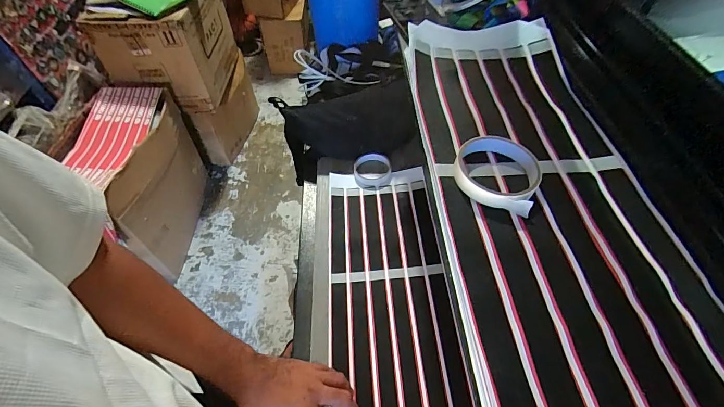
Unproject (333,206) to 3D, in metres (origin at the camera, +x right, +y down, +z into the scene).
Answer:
(-0.060, 0.006, 0.732)

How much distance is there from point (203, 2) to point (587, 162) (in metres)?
1.714

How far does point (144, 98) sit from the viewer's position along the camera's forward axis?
1408 millimetres

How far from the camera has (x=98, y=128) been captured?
1.370m

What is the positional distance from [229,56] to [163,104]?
0.497 metres

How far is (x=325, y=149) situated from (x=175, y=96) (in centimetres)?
106.0

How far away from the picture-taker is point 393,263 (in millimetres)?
645

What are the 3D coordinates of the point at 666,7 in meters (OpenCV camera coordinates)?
(0.475, -0.306, 0.543)

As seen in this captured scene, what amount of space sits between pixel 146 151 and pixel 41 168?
1189mm

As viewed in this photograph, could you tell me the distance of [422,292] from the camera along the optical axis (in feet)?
2.023

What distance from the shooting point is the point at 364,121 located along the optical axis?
748 mm

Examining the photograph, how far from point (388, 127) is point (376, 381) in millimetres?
493

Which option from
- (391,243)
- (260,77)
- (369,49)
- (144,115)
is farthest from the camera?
(260,77)

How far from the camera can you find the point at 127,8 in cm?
134.1

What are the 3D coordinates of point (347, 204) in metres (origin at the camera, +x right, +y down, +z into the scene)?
(-0.031, 0.003, 0.746)

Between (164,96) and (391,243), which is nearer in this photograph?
(391,243)

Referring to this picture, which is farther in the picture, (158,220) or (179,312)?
(158,220)

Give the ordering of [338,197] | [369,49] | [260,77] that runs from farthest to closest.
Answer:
1. [260,77]
2. [369,49]
3. [338,197]

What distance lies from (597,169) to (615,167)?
0.018m

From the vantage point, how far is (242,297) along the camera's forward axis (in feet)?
4.804

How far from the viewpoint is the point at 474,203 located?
0.348 m

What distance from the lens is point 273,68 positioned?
2.529m

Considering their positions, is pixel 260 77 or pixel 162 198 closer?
pixel 162 198
